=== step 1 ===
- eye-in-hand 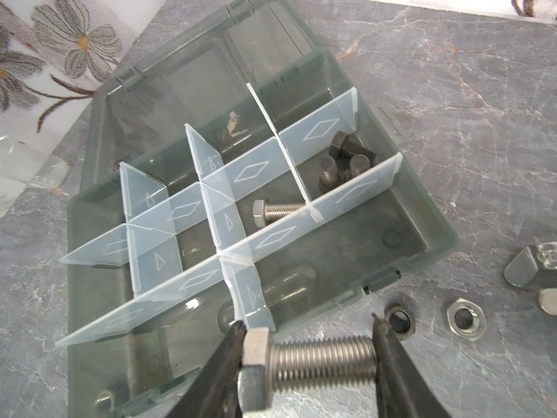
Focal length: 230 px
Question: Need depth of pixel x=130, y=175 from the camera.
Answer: around 9.6 inches

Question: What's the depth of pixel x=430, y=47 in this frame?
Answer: around 8.9 inches

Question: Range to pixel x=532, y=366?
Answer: around 5.4 inches

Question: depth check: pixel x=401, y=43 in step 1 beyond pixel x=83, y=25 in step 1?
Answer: no

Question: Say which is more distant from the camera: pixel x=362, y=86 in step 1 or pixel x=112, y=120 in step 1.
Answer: pixel x=112, y=120 in step 1

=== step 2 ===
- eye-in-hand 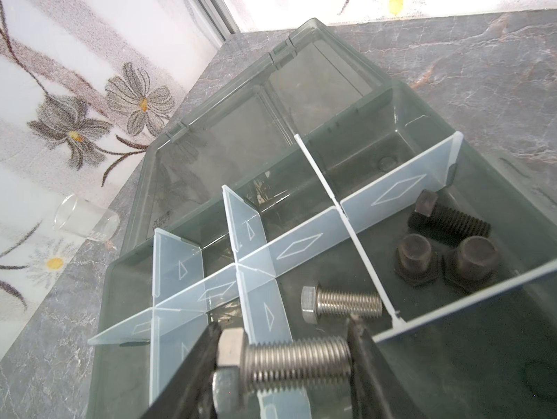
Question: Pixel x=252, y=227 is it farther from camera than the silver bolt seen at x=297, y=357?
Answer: yes

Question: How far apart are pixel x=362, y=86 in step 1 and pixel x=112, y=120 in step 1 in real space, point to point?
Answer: around 13.7 inches

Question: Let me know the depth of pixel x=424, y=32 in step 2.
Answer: around 8.9 inches

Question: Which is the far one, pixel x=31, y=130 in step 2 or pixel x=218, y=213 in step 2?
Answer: pixel x=31, y=130 in step 2

